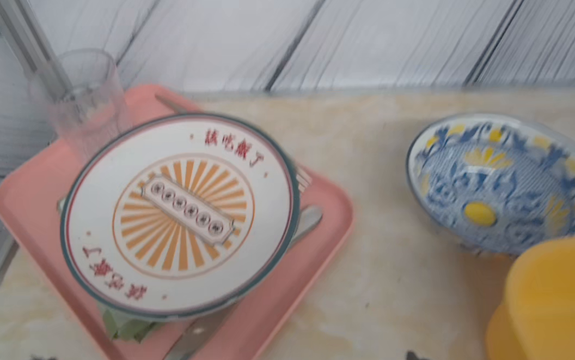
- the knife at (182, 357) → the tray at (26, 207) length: 8.2 in
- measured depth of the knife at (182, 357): 9.6 in
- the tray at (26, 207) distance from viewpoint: 12.3 in
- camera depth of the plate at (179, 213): 11.5 in
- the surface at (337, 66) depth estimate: 17.2 in
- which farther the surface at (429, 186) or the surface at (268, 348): The surface at (429, 186)
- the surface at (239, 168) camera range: 12.5 in
